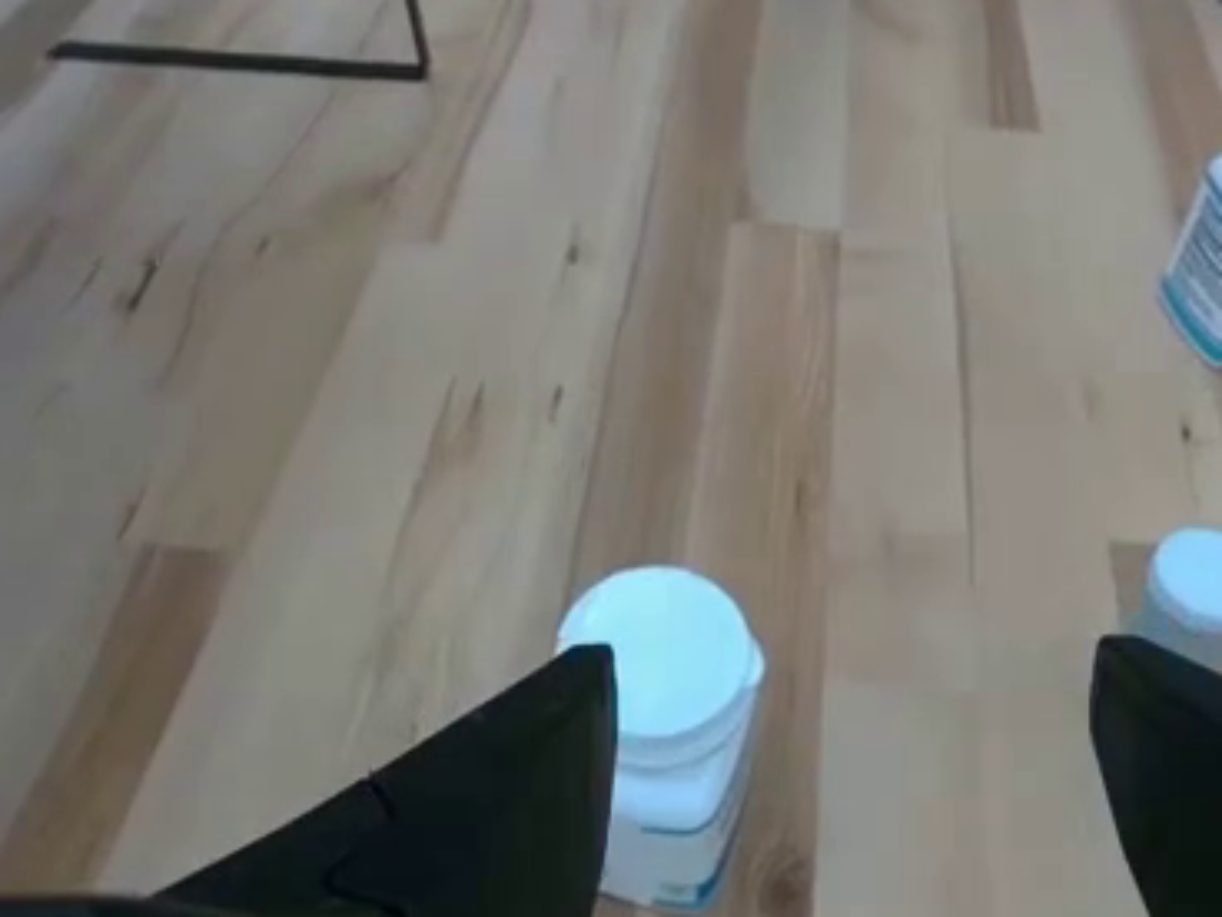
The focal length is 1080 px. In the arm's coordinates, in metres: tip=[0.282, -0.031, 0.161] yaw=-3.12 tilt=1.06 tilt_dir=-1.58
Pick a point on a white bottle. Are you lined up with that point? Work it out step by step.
White bottle: at (659, 732)
Going straight down, the gripper lands: below the image
Offset right in the image ≈ -0.023 m
Offset up in the image ≈ 0.043 m
Image right, in the arm's axes = (cos(yaw), sin(yaw)) = (cos(-3.12), sin(-3.12)) = (-1.000, -0.022)
Image up, in the arm's axes = (-sin(yaw), cos(yaw)) = (0.022, -1.000)
Move = offset right × image right + offset up × image up = -0.023 × (-1.000, -0.022) + 0.043 × (0.022, -1.000) = (0.024, -0.042) m
Target = tip + move = (0.282, -0.031) + (0.024, -0.042) = (0.306, -0.073) m
Distance to move = √(0.024² + (-0.042)²) = 0.048 m
Lined up (within 0.02 m)? 0.048 ≥ 0.02, so no
